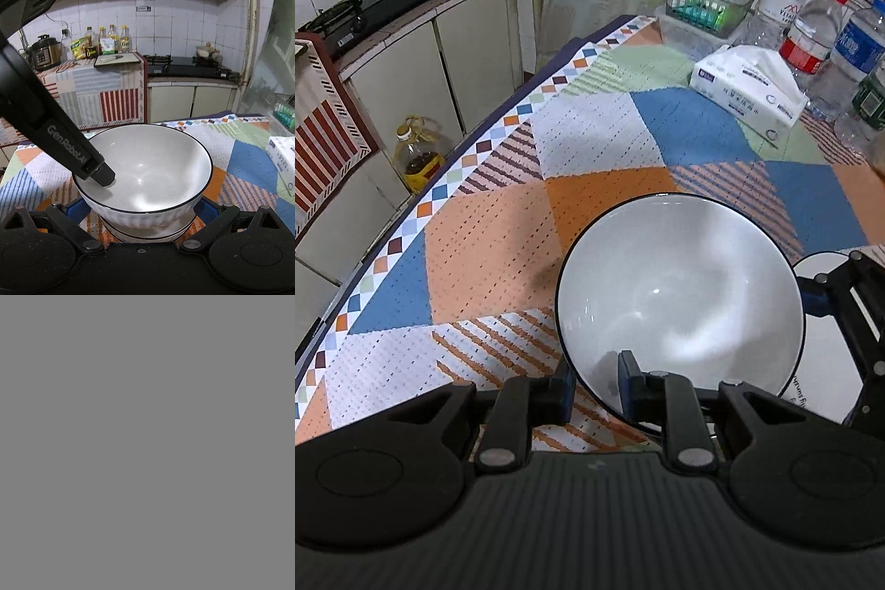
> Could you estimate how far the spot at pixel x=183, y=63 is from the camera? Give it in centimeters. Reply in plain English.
Depth: 113.1 cm.
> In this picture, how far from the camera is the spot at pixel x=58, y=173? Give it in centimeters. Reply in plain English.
Roughly 29.5 cm.
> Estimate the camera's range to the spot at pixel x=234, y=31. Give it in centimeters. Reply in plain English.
About 99.7 cm.
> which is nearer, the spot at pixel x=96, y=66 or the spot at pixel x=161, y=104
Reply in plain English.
The spot at pixel x=96, y=66 is nearer the lens.
